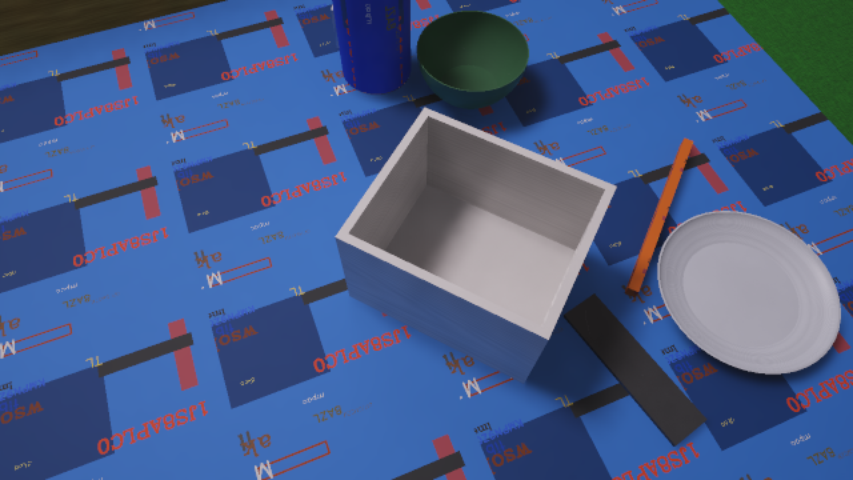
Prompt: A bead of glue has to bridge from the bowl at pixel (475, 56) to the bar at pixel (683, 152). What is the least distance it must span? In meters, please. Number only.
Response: 0.153

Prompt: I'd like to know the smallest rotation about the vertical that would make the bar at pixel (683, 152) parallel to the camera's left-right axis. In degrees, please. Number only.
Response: 63

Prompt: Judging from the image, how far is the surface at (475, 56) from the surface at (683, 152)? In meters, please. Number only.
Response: 0.213

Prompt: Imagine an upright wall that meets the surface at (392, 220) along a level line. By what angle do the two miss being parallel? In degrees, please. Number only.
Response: 0

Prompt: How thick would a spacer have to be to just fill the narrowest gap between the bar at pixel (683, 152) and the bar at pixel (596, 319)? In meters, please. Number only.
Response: 0.022

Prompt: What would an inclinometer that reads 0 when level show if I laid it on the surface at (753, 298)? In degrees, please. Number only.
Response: 0

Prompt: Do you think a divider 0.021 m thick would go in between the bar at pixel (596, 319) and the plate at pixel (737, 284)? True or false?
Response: True

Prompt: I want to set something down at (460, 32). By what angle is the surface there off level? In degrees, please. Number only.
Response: 68

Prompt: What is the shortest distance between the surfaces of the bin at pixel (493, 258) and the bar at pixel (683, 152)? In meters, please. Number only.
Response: 0.041

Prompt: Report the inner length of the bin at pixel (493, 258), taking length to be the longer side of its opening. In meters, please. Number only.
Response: 0.135

